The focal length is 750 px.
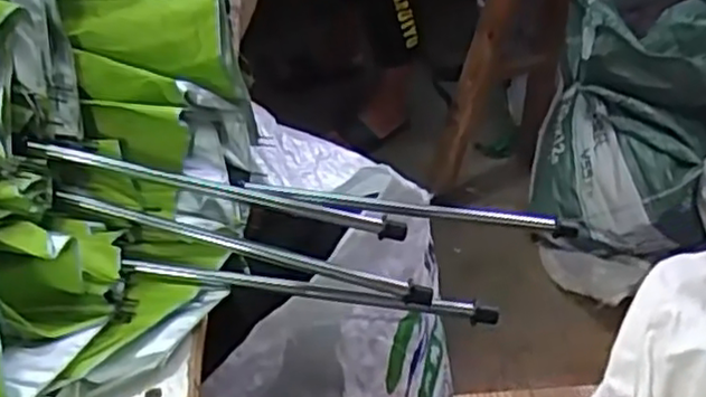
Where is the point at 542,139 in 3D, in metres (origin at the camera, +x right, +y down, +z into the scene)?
(0.387, -0.122, 1.530)

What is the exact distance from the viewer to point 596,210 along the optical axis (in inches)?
55.17

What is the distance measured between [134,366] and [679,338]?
29.6 centimetres

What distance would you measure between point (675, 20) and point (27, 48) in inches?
45.63

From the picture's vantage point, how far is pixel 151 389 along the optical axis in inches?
17.51

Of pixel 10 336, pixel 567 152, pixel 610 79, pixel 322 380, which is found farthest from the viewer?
pixel 567 152

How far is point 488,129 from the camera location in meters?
1.840

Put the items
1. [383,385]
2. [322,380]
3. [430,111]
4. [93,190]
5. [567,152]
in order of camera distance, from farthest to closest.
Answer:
[430,111], [567,152], [383,385], [322,380], [93,190]

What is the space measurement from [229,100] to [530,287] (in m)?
1.026

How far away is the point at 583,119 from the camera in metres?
1.463

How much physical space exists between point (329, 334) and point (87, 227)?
244 millimetres

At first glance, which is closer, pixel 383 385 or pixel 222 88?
pixel 222 88

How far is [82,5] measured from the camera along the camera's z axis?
51.2 centimetres

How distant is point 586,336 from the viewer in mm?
1347

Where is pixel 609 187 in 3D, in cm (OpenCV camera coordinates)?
(47.1, -2.1, 137.9)

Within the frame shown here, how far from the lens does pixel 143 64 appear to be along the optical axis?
0.508m

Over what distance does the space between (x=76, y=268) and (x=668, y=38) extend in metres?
1.153

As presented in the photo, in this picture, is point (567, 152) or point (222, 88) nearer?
point (222, 88)

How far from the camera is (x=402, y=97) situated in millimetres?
1734

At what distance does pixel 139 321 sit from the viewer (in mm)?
467

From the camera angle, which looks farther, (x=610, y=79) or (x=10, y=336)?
(x=610, y=79)

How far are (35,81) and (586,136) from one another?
1.180 metres

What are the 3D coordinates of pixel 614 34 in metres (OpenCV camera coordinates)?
(0.435, -0.274, 1.232)
